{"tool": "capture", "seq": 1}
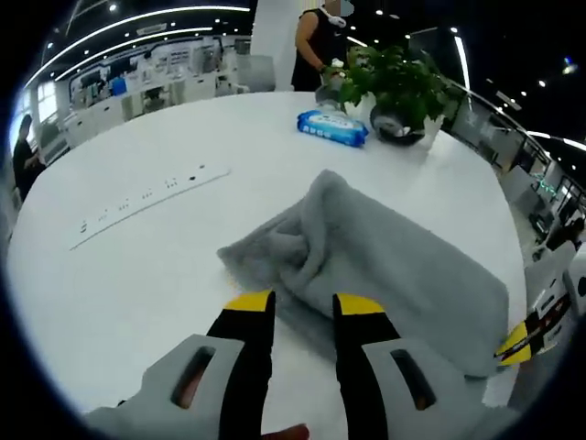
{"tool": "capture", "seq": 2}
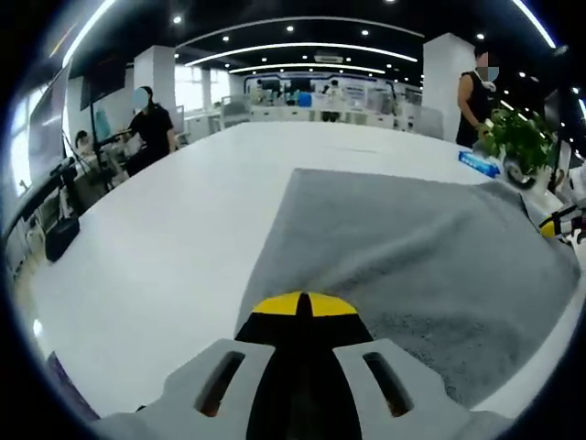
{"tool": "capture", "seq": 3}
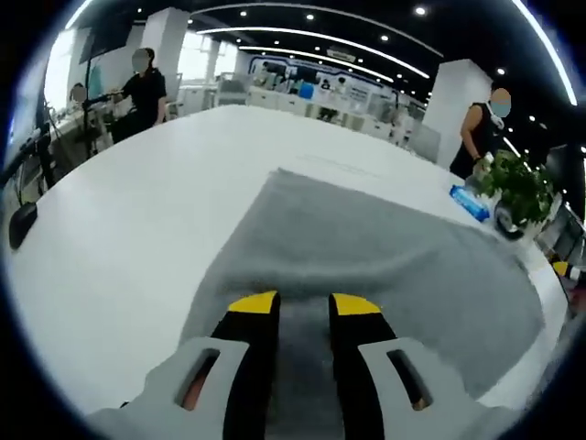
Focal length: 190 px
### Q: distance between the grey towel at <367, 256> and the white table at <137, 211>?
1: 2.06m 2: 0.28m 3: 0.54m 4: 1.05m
2: 0.28m

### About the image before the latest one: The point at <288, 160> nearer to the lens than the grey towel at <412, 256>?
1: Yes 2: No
2: No

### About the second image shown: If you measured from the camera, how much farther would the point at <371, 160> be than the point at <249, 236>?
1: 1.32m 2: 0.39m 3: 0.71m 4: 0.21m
4: 0.21m

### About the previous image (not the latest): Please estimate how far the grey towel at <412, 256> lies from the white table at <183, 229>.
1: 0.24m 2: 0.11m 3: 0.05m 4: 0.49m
1: 0.24m

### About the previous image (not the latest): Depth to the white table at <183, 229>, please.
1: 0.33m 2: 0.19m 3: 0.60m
2: 0.19m

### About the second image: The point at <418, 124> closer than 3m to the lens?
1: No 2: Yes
2: Yes

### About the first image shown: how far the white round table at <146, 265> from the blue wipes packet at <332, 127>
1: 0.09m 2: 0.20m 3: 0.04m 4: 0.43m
4: 0.43m

